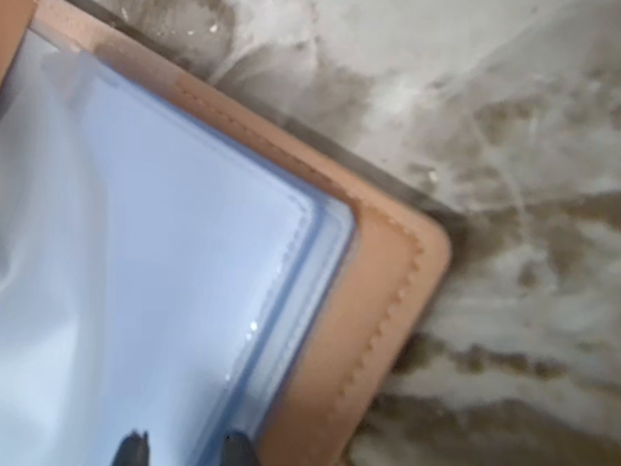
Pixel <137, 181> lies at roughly 11 centimetres from the camera.
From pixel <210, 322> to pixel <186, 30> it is 5 centimetres.
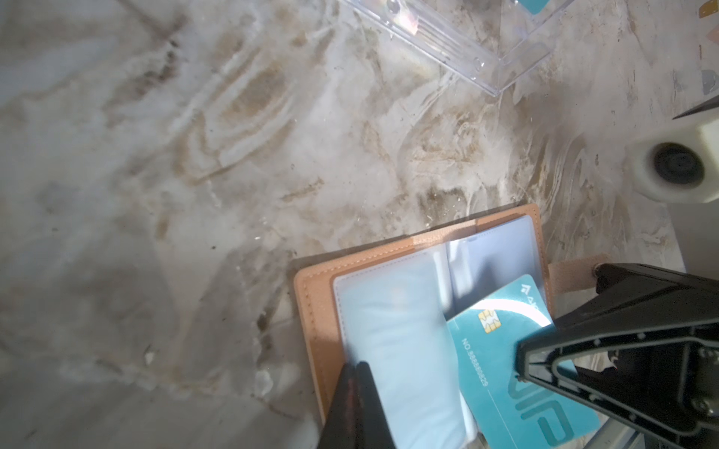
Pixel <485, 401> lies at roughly 13 centimetres from the camera.
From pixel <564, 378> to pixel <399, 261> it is 10 centimetres.
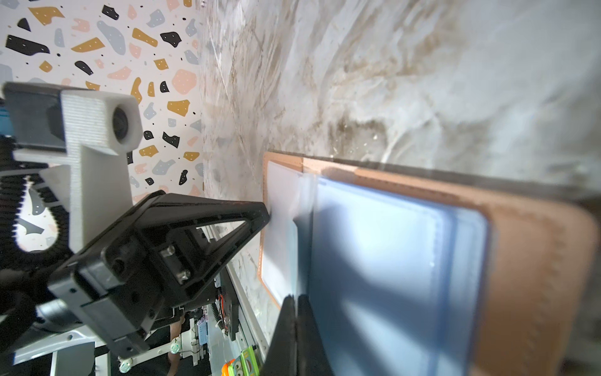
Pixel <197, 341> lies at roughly 107 centimetres from the camera.
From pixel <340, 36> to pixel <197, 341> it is 137 centimetres.
